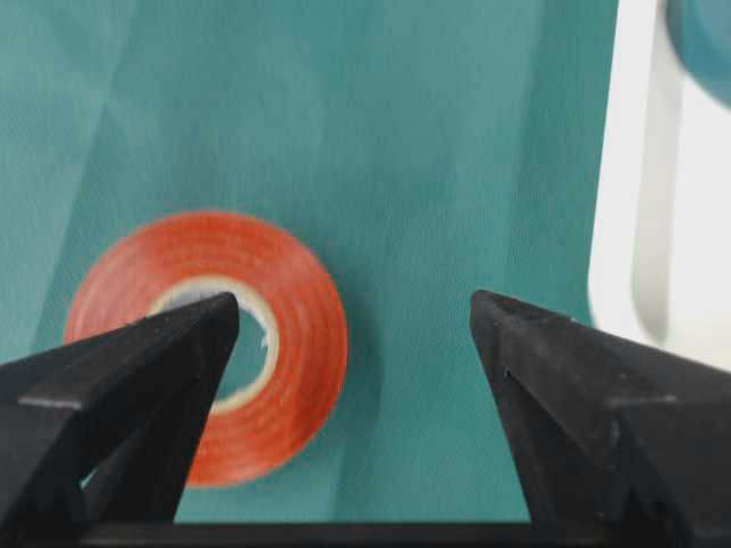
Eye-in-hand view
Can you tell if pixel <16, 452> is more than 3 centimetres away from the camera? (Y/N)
Y
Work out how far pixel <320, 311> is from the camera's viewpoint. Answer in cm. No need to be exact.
20 centimetres, roughly.
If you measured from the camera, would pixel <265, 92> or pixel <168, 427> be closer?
Pixel <168, 427> is the nearer one.
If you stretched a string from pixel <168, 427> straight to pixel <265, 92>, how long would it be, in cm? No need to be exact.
Around 13 centimetres.
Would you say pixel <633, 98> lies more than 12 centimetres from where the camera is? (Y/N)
Y
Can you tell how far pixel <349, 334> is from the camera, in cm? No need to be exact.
Depth: 22 centimetres.
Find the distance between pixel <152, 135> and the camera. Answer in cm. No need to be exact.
The camera is 22 centimetres from pixel <152, 135>.
